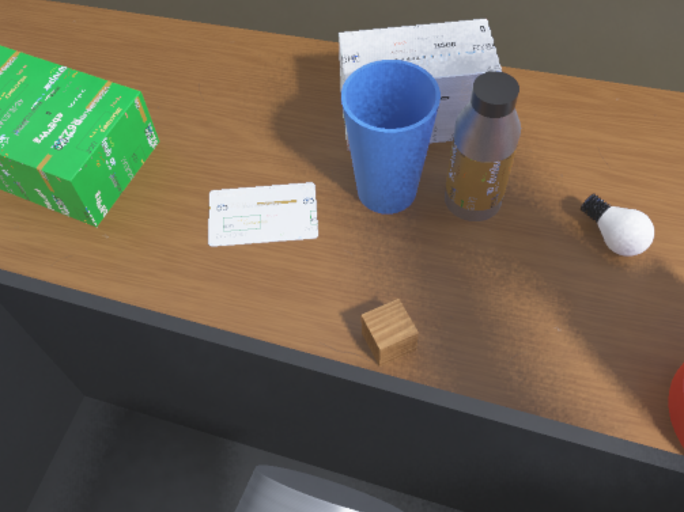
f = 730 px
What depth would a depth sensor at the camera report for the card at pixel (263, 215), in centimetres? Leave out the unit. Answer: 58.2
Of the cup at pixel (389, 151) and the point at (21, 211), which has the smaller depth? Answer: cup at pixel (389, 151)
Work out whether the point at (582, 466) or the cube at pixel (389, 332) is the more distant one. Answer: cube at pixel (389, 332)
